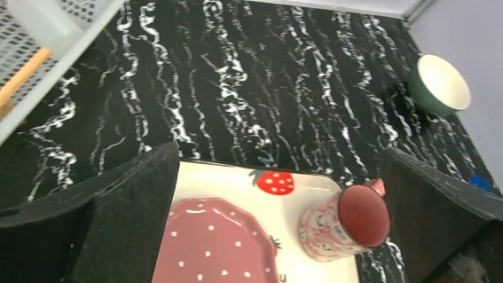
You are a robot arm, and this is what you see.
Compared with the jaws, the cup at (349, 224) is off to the right.
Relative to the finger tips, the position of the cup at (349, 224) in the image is lower.
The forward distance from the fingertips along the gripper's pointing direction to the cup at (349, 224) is 9cm.
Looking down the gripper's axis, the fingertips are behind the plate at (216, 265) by 5cm.
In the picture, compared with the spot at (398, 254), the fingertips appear higher.
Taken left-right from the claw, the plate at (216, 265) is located 9cm left.
